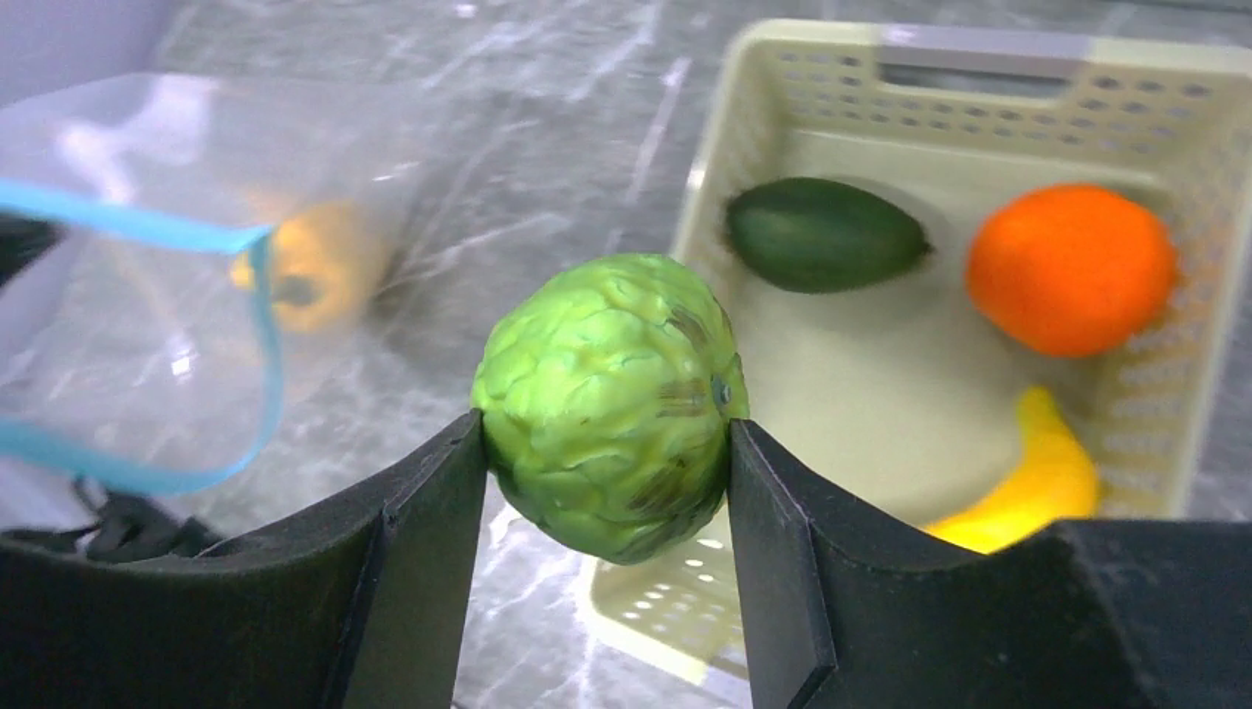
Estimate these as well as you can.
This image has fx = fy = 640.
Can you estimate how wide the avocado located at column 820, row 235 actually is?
I'd say 2.1 inches.

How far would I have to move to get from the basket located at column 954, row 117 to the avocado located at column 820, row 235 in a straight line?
The distance is about 3.6 inches.

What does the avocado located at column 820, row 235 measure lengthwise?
Estimated 3.8 inches.

